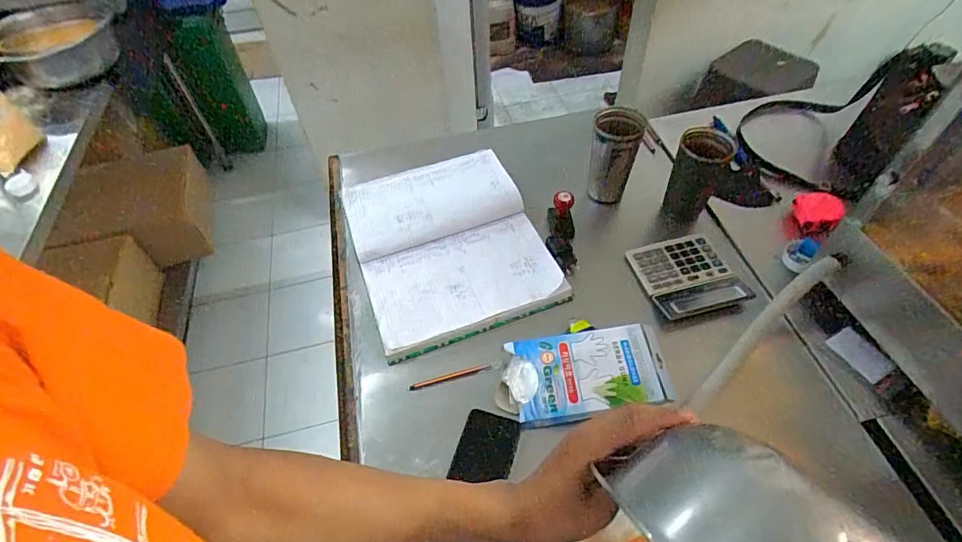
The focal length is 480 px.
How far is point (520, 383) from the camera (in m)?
0.670
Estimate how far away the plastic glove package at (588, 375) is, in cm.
67.2
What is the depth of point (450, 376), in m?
0.708
